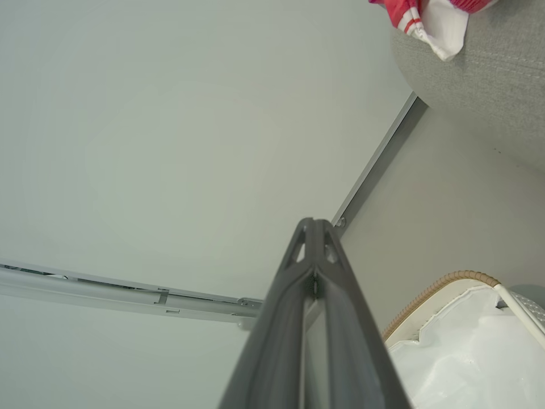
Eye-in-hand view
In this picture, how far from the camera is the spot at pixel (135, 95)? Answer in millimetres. 660
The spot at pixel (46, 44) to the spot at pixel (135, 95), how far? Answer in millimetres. 167
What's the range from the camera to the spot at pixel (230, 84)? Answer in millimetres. 677
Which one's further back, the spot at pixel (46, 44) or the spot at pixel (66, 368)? spot at pixel (66, 368)
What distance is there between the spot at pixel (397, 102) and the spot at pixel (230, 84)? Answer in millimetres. 422
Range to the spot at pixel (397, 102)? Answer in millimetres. 706
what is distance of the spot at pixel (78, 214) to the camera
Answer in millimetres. 785
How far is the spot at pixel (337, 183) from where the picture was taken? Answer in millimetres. 822
